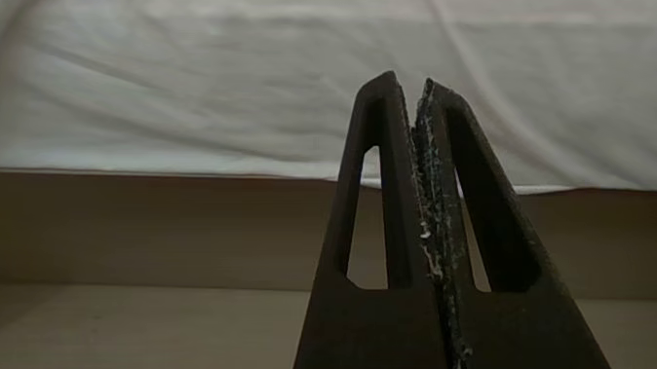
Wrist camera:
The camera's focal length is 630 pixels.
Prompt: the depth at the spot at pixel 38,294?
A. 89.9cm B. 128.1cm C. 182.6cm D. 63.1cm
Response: A. 89.9cm

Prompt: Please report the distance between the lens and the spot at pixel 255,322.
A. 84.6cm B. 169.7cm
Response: A. 84.6cm

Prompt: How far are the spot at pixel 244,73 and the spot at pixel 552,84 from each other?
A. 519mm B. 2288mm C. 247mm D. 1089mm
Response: C. 247mm

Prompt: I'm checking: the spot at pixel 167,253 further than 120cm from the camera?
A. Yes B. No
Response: B. No

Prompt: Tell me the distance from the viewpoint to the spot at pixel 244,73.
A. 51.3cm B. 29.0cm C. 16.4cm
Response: A. 51.3cm

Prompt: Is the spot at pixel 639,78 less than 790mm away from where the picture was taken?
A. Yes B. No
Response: A. Yes

